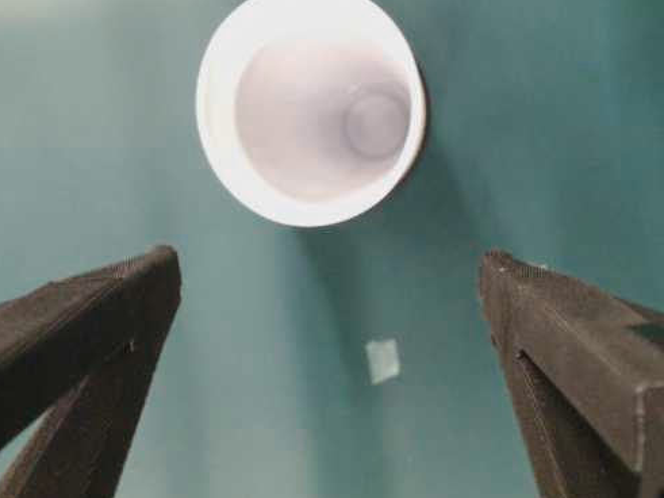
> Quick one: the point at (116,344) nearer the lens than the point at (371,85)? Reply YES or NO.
YES
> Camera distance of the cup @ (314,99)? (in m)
0.323
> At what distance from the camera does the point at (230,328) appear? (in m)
0.364
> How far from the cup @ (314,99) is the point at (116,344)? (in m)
0.234
